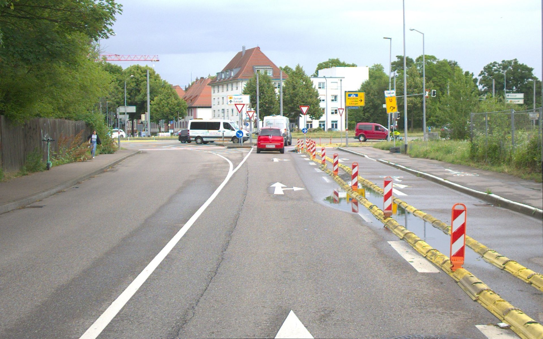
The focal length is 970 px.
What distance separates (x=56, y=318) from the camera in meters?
7.59

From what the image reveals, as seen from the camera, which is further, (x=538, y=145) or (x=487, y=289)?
(x=538, y=145)

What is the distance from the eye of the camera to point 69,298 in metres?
8.45

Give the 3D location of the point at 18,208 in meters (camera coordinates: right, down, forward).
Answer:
(-4.63, 0.78, 17.84)

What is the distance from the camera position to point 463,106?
75.4 meters

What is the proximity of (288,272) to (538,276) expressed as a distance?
252 centimetres

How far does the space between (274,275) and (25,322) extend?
3.05 m

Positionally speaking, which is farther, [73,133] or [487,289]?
[73,133]

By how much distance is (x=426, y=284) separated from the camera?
925 centimetres

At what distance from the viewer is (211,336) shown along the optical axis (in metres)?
6.76

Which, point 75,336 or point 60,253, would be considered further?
point 60,253

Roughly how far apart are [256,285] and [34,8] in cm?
1856

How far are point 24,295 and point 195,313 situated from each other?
6.05ft

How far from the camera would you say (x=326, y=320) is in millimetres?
7471

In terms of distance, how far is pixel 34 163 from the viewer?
3285 cm

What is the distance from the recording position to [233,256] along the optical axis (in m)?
11.0

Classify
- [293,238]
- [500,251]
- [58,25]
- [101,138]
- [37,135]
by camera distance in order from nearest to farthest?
[500,251]
[293,238]
[58,25]
[37,135]
[101,138]

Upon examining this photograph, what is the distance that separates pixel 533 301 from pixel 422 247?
3.82 metres

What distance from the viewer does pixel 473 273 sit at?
1007 centimetres

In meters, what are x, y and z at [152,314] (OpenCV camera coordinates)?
(-0.93, 1.16, 7.63)

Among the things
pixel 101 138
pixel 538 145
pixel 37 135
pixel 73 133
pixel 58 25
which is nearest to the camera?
pixel 58 25

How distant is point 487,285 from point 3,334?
4.32 meters

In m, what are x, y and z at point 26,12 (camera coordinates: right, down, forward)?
(-6.33, -3.98, 25.24)
